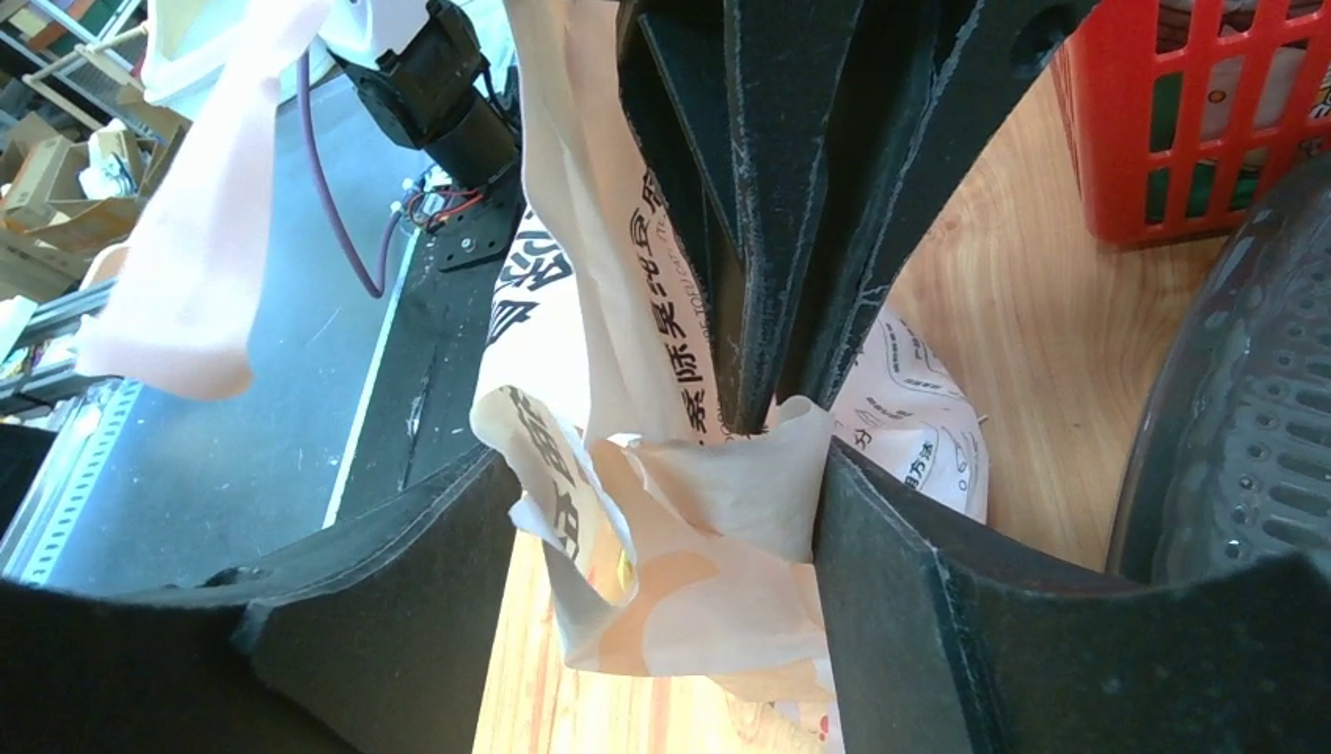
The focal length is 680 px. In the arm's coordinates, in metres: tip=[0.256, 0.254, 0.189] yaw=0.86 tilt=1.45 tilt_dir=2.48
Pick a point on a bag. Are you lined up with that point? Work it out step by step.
Bag: at (667, 506)
Where the gripper would land, going straight down: (812, 619)
Error right in the image: about 0.014 m (measured parallel to the ground, though from here the point appears left of the landing spot)
Error up in the image: about -0.019 m (measured parallel to the ground, though from here the point appears above the landing spot)
Image right, in the arm's axes = (cos(yaw), sin(yaw)) = (cos(0.86), sin(0.86)) = (0.652, 0.758)
Image up, in the arm's axes = (-sin(yaw), cos(yaw)) = (-0.758, 0.652)
Move = error right * image right + error up * image up = 0.014 * (0.652, 0.758) + (-0.019) * (-0.758, 0.652) = (0.024, -0.002) m
New position = tip + move = (0.256, 0.254) + (0.024, -0.002) = (0.280, 0.252) m
Length of the move = sqrt(0.024^2 + (-0.002)^2) = 0.024 m
Lined up (within 0.02 m)? 0.024 >= 0.02, so no
